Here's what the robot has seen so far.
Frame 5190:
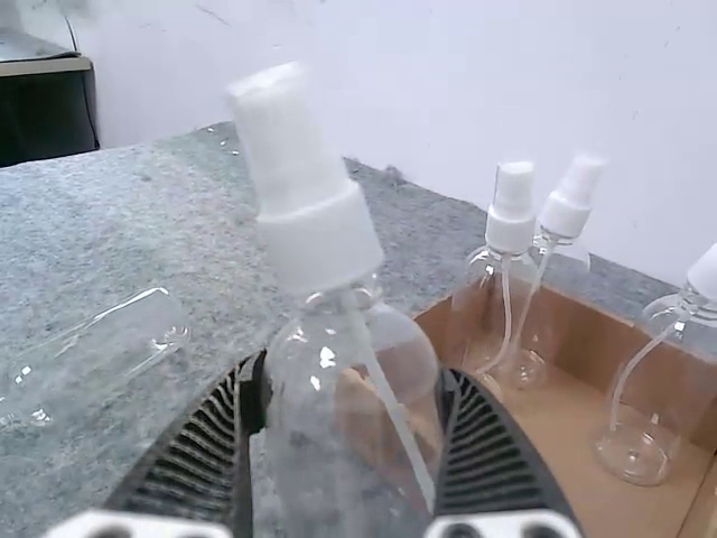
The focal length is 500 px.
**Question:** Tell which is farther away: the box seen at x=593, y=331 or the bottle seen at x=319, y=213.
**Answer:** box

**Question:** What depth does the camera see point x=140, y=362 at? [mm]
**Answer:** 315

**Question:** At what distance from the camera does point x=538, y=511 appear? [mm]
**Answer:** 76

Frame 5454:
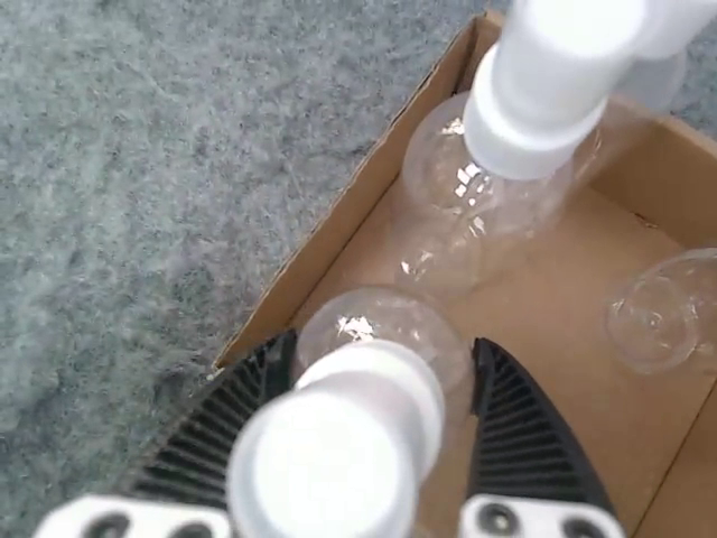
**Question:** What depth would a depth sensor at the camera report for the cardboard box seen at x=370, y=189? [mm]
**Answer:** 190

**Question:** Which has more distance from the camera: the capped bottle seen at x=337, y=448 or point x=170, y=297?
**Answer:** point x=170, y=297

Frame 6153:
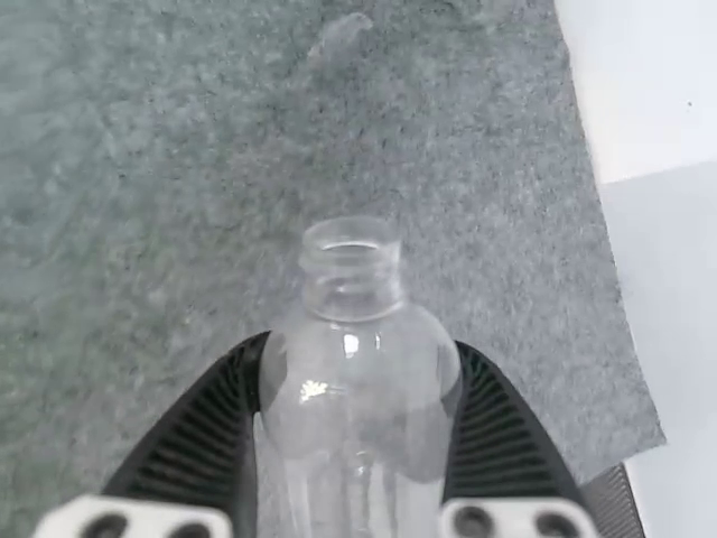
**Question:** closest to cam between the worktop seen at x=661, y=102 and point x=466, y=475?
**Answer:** point x=466, y=475

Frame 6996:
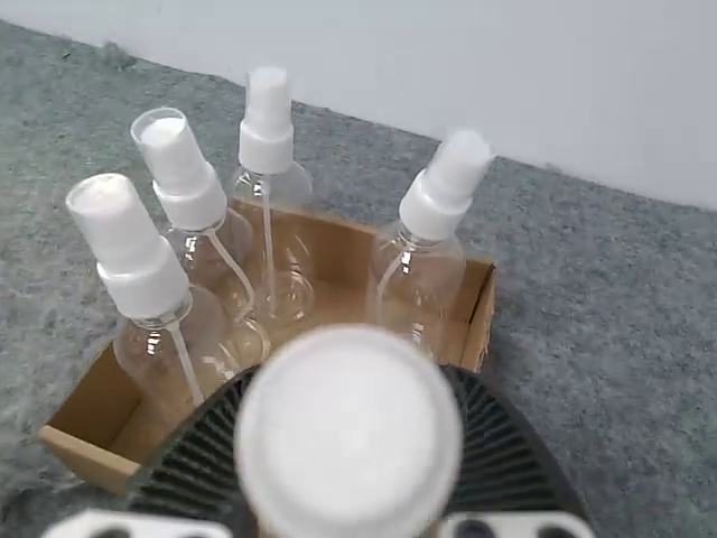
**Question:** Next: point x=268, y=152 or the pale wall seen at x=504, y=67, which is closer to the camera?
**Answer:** point x=268, y=152

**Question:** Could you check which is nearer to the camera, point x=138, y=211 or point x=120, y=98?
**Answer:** point x=138, y=211

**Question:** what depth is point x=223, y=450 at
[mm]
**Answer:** 93

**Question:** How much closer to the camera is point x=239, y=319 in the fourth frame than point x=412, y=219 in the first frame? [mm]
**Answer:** 231

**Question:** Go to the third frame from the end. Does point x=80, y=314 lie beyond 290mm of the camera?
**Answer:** no

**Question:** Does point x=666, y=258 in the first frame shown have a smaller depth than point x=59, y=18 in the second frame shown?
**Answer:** no

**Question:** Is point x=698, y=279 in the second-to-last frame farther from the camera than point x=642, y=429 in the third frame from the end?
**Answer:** yes

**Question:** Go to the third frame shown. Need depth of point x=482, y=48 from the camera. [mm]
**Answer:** 353

